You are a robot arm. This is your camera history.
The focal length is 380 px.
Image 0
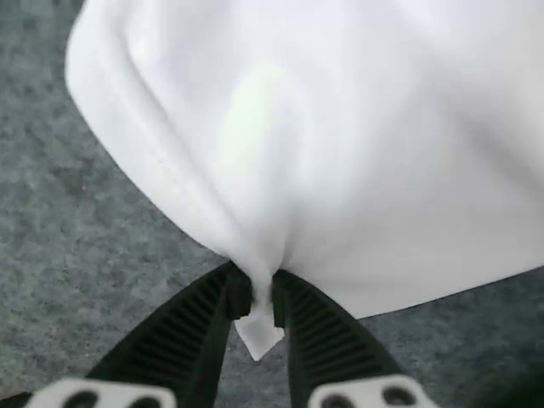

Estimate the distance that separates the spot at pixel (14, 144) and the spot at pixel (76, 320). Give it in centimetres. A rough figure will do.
6
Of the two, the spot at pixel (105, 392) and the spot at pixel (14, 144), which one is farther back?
spot at pixel (14, 144)
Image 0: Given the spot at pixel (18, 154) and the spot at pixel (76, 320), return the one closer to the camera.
spot at pixel (18, 154)
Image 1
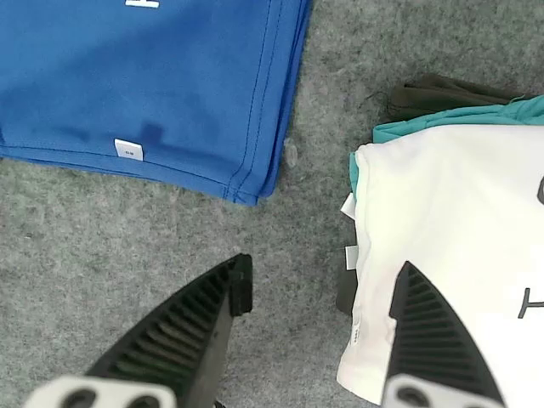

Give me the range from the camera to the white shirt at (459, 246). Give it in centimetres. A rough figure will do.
20
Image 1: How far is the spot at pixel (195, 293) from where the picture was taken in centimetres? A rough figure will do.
11
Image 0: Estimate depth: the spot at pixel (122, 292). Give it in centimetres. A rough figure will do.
12
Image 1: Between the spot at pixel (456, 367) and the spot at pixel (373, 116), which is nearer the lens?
spot at pixel (456, 367)
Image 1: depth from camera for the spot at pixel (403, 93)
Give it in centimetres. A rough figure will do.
22
